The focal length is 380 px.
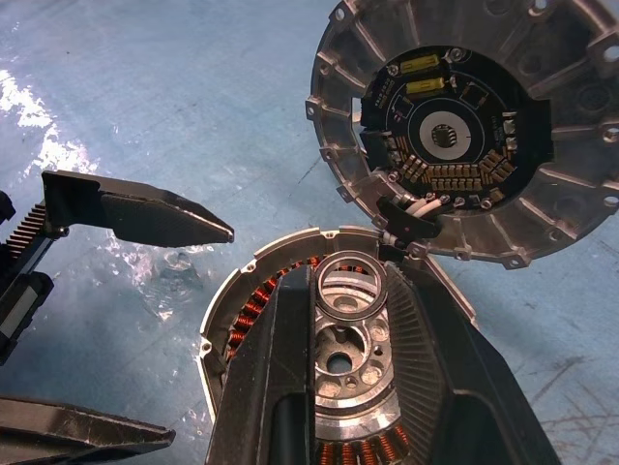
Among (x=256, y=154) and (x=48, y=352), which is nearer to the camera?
(x=48, y=352)

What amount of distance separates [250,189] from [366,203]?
0.09 meters

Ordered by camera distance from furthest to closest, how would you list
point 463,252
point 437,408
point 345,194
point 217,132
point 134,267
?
point 217,132
point 134,267
point 345,194
point 463,252
point 437,408

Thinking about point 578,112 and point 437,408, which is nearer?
point 437,408

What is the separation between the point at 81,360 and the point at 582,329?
8.35 inches

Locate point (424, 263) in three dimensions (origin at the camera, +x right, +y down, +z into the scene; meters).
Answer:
(0.046, 0.012, 0.145)

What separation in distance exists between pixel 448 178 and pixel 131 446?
0.12 m

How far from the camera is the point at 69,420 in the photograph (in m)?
0.10

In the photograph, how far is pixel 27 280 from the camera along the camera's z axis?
0.481 feet

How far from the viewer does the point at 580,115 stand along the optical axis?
0.09 metres

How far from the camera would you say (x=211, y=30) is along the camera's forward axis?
1.152 feet

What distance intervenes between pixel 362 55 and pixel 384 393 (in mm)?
103

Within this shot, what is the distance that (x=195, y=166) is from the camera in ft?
0.78

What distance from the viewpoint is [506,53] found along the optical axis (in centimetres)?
8.8

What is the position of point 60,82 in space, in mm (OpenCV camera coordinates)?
(-205, -127, 319)

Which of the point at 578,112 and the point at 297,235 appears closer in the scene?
the point at 578,112

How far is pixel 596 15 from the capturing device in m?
0.07

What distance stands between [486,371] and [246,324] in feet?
0.32

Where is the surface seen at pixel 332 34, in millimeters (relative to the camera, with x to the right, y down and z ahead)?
(8, -58, 110)

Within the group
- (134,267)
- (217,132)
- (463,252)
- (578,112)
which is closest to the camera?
(578,112)

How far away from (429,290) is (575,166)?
0.05 metres

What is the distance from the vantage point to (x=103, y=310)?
181 millimetres

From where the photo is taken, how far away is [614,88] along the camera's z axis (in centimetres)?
7.9
